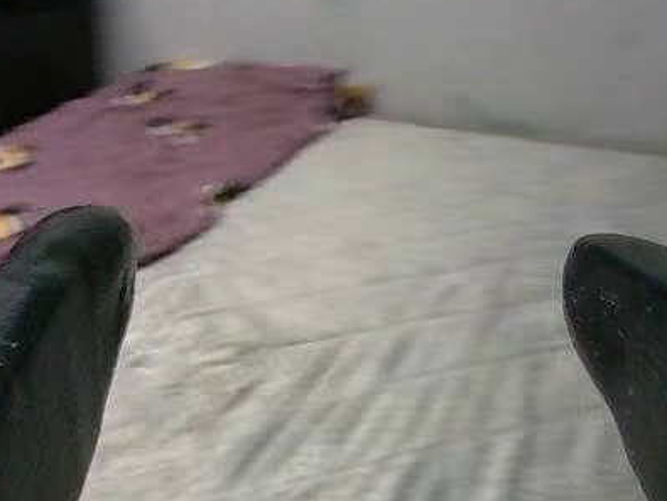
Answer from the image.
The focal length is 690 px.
[request] Which has the larger depth value, the spot at (368,471) or the spot at (73,461)?
(a) the spot at (368,471)
(b) the spot at (73,461)
[reply] (a)
[request] Which is farther away in this picture, the spot at (149,496) or the spot at (289,302)?
(a) the spot at (289,302)
(b) the spot at (149,496)
[reply] (a)
[request] What is the depth separation between the spot at (656,464) and the spot at (510,461), the farther of the two?
(a) 1.02 meters
(b) 0.54 meters
[reply] (b)
[request] What's the 3D distance the spot at (17,189) to the spot at (368,471)?
(a) 0.53 meters
(b) 0.83 meters
[reply] (b)
[request] What distance is there between the spot at (656,464) and the spot at (510,461)?
(a) 1.14 meters
(b) 0.15 meters
(c) 0.29 meters
(d) 0.57 meters
[reply] (d)
